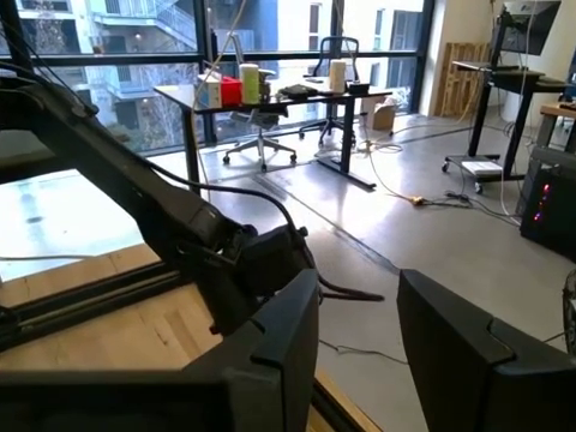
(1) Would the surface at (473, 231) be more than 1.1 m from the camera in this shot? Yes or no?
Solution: Yes
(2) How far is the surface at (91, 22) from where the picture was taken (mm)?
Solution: Along the camera's viewing axis, the surface at (91, 22) is 3266 mm out.
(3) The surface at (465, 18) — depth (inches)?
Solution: The surface at (465, 18) lies at roughly 194.5 in from the camera.
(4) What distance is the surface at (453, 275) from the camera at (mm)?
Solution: Relative to the camera, the surface at (453, 275) sits at a depth of 2146 mm.
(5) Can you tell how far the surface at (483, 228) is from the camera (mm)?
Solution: The distance between the lens and the surface at (483, 228) is 2623 mm.
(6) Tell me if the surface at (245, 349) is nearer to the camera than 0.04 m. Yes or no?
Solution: No
